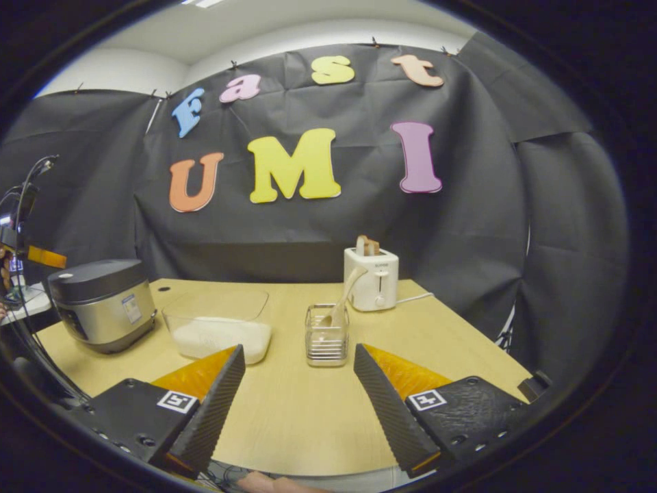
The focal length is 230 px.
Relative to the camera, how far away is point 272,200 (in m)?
0.826

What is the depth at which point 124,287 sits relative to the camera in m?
0.317

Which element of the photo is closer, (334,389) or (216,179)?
(334,389)

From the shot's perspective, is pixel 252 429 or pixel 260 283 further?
pixel 260 283

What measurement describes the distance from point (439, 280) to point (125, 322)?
3.184ft

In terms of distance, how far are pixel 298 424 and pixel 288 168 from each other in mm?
856

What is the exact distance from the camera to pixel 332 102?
747mm

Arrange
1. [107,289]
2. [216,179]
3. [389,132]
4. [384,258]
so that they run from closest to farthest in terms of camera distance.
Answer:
[107,289], [384,258], [389,132], [216,179]

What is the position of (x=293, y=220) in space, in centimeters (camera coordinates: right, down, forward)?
(-12.4, -11.3, 82.1)

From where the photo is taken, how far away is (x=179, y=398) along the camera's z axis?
0.172 ft

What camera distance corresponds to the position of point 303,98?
30.06 inches

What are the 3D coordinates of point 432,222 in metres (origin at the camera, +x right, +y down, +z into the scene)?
(0.379, -0.104, 0.757)

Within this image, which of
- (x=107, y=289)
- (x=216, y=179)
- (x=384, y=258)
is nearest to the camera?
(x=107, y=289)

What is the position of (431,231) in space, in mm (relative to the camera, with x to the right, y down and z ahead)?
(379, -68, 766)

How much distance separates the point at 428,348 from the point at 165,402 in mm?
469

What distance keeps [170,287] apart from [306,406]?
819 mm

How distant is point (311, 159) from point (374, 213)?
32.0cm

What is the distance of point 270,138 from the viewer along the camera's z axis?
31.40 inches

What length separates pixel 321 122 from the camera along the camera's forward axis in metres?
0.765

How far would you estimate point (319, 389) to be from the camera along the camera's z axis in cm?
28.3

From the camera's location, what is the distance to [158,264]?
91.7 cm

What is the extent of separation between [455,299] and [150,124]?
182.8cm

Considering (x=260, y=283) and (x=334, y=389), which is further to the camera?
(x=260, y=283)
